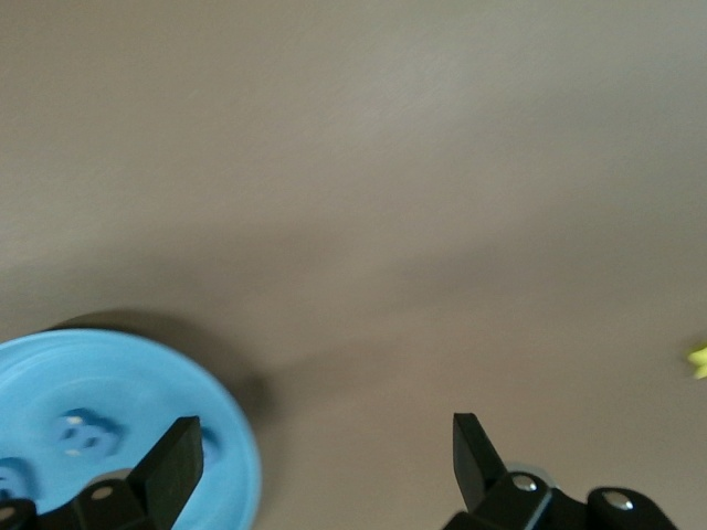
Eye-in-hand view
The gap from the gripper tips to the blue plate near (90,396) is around 7.4 inches.
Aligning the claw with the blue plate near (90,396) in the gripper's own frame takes 6.1 inches to the left and 1.3 inches down.
